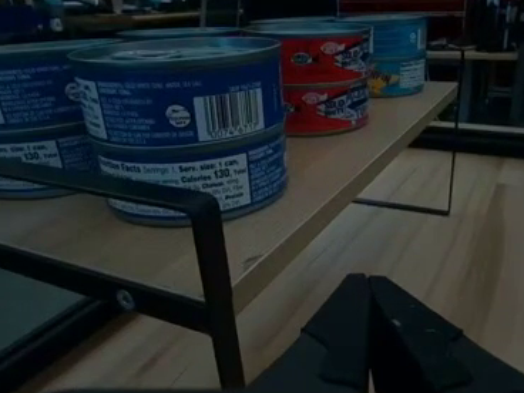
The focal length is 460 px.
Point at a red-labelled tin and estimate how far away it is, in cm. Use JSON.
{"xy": [326, 107], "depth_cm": 28.8}
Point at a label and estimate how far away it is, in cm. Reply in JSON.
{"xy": [153, 108], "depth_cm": 16.3}
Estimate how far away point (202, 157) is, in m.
0.173
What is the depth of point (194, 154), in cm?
17.2
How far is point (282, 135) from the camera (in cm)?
20.1
